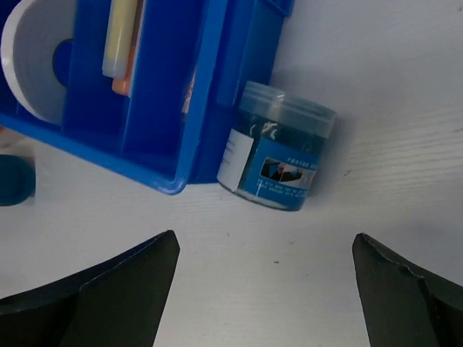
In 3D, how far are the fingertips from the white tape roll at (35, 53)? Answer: approximately 25.7 centimeters
